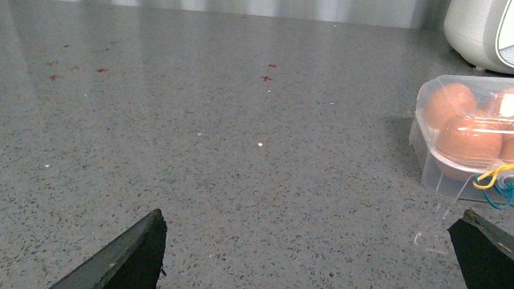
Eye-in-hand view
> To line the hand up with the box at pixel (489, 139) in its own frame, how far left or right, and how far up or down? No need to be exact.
It's 141 mm to the right and 48 mm down.
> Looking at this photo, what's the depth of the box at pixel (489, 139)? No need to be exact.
I'd estimate 247 mm.
